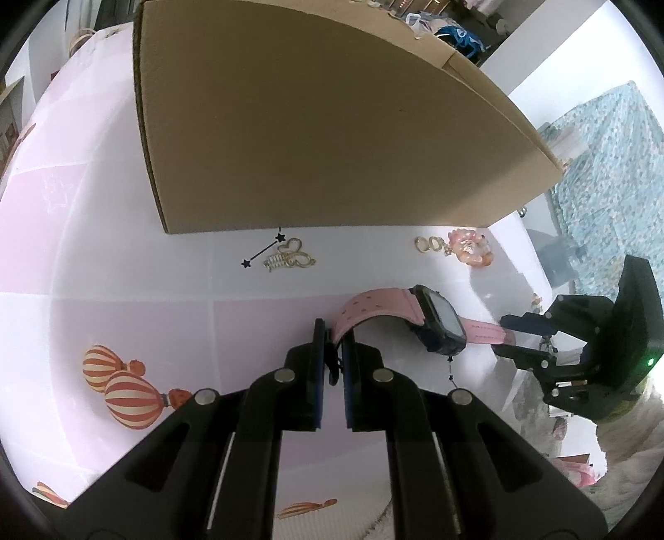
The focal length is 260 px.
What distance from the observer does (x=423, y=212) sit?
0.171 meters

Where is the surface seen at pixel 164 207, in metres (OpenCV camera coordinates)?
(-0.076, -0.025, 0.093)

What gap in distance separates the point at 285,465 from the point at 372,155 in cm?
15.2

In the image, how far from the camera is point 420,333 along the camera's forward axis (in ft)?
0.415

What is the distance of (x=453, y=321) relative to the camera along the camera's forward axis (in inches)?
5.55

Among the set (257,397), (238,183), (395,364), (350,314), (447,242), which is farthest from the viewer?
(447,242)

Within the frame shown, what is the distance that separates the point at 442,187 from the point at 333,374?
120 mm

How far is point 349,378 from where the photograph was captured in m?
0.077

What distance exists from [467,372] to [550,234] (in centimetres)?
165.0

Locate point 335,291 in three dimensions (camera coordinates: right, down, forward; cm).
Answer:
(0.1, 1.6, 14.6)

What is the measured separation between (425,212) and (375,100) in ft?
0.385

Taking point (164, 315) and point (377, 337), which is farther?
point (377, 337)

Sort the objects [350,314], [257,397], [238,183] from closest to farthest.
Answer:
[257,397]
[238,183]
[350,314]

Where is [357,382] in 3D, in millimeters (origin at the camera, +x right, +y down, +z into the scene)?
(7, 37, 73)

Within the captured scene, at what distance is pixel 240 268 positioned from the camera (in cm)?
12.7

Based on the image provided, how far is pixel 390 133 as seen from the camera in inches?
3.41

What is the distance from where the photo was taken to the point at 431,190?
140 mm

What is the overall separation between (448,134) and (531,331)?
0.636ft

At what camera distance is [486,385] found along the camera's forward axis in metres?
0.170

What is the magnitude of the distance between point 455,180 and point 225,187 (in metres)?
0.123

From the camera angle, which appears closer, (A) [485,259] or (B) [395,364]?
(B) [395,364]

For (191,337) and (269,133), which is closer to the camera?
(269,133)

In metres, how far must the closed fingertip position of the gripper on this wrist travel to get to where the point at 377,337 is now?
0.031

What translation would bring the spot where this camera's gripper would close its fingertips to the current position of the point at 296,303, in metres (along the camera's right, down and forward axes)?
(-0.020, -0.014, 0.003)

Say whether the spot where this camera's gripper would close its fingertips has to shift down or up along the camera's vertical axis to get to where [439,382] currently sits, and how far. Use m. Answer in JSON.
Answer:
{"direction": "down", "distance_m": 0.047}

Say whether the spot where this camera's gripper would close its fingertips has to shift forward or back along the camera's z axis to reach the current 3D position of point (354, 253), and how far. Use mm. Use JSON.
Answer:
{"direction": "forward", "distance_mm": 31}

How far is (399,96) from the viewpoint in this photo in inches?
2.70
